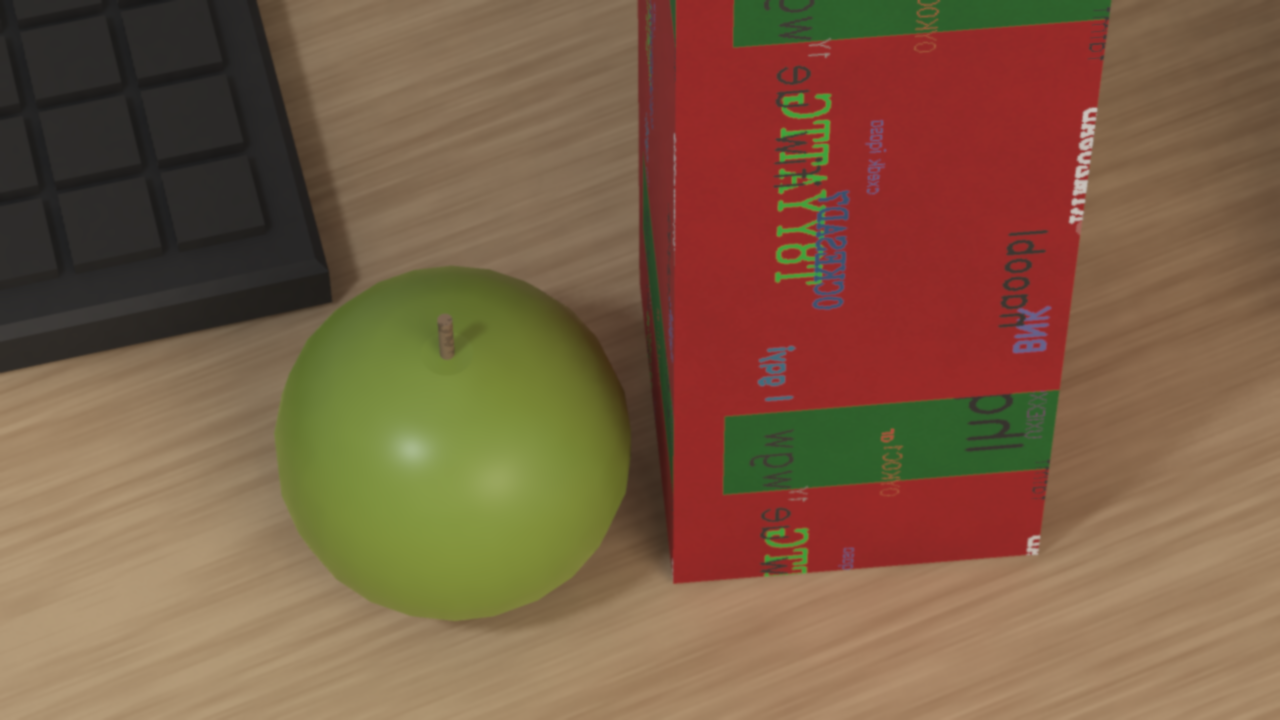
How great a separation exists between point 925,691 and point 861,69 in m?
0.151

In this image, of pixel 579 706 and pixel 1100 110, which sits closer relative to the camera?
pixel 579 706

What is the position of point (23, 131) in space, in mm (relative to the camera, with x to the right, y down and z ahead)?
(-113, -42, 853)

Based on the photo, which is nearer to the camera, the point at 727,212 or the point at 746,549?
the point at 727,212

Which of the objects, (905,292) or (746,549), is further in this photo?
(746,549)

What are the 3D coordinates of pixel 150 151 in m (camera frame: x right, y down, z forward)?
(-0.090, -0.038, 0.854)

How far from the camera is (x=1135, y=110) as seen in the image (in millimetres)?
876

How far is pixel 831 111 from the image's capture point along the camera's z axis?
705 mm

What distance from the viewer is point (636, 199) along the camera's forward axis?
2.839 feet

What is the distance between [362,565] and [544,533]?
0.031 meters

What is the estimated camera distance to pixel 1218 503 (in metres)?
0.829

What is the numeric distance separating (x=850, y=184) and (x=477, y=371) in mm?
87

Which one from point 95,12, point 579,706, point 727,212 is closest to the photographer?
point 727,212

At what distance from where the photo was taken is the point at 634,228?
2.827 feet

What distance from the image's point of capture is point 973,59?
2.289 ft

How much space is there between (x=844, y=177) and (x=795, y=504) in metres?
0.096

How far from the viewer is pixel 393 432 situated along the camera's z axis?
77.5 centimetres

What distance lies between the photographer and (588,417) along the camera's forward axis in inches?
30.87

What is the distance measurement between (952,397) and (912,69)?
9.3cm

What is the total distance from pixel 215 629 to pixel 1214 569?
176 mm

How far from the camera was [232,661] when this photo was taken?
812 millimetres

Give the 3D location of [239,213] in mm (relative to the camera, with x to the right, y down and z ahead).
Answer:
(-72, -26, 843)

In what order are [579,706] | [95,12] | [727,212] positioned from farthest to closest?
[95,12]
[579,706]
[727,212]
